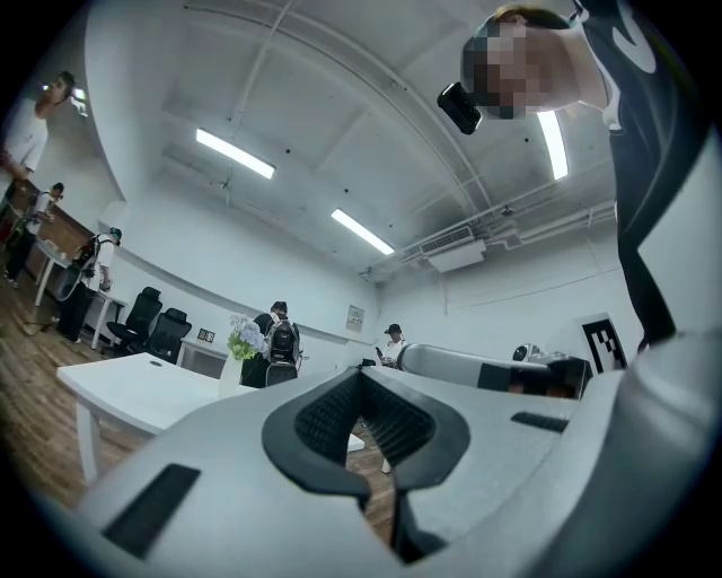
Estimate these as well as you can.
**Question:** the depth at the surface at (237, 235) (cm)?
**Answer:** Approx. 269.1 cm.

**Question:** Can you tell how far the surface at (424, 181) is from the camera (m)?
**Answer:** Approx. 2.185 m.

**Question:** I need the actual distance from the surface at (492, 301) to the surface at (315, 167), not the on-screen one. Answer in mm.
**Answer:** Approx. 3565 mm.

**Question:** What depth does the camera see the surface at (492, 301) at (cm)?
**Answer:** Approx. 241.2 cm.

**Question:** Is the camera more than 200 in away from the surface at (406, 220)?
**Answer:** No.

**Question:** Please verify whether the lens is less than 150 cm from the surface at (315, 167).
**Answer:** No.

